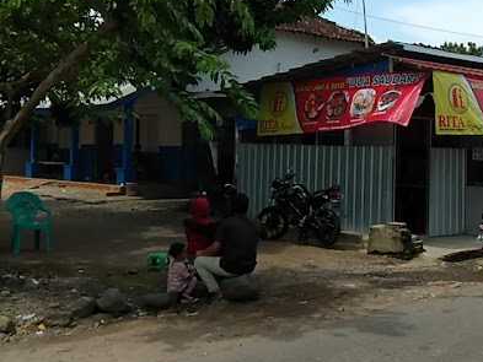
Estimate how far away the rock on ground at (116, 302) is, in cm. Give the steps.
Edge pixels: (96, 305), (131, 305)
Actual span ~ 37.0 cm
Span in pixels = 131 - 96 = 35 px
Focal length ~ 800 px
Distance from the camera = focal length * actual span / span in pixels = 800 * 37.0 / 35 = 845.7 cm
